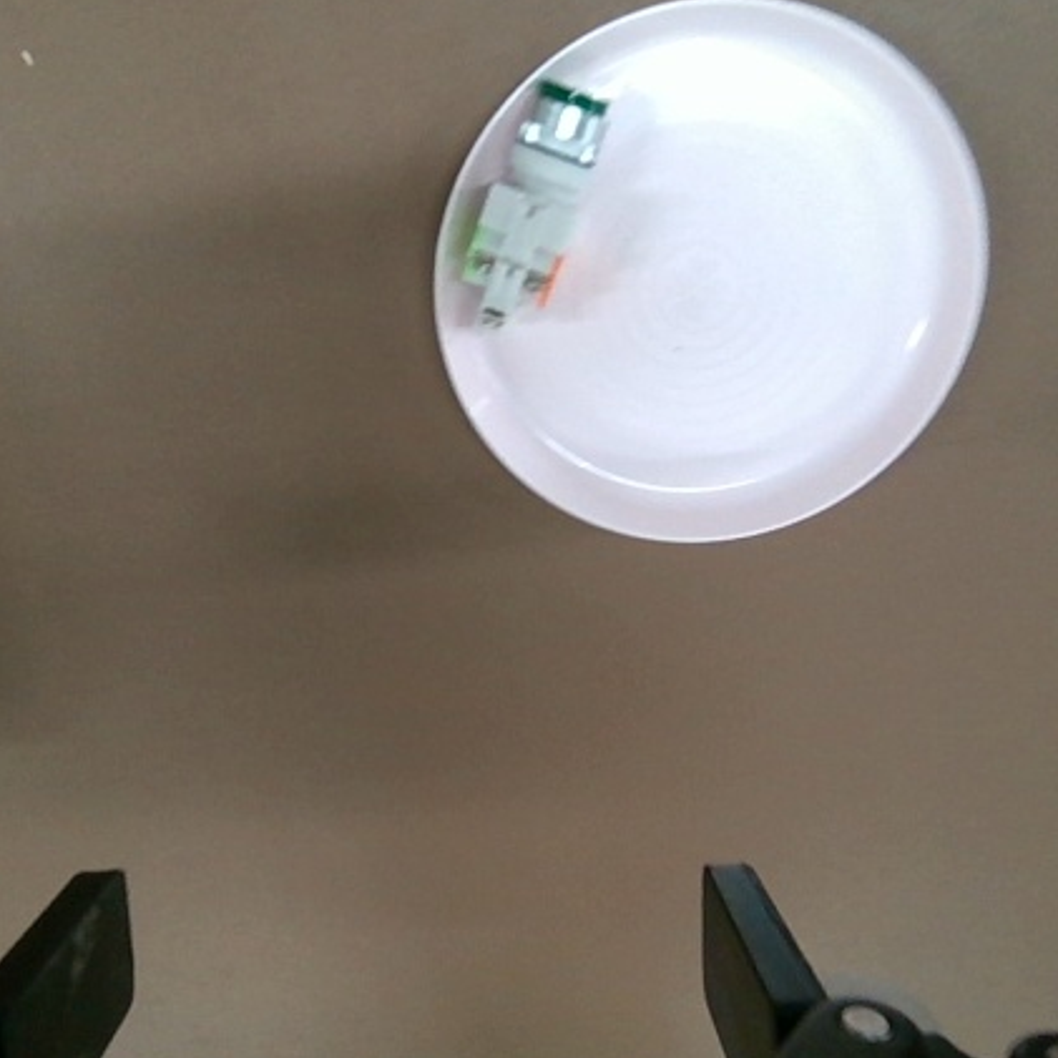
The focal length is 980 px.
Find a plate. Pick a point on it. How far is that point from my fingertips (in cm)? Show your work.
Where the fingertips would meet: at (416, 885), depth ~ 16.4 cm
Plate: at (757, 327), depth ~ 35.1 cm
Ahead = object depth - fingertip depth = 35.1 - 16.4 = 18.7 cm
Right of the fingertips ~ 11.1 cm
Down from the fingertips ~ -13.3 cm
Distance = sqrt(ahead**2 + right**2 + down**2) = sqrt(18.7**2 + 11.1**2 + (-13.3)**2) = 25.5 cm
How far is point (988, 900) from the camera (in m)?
0.44
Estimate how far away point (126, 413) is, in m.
0.39
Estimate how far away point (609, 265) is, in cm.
34.9
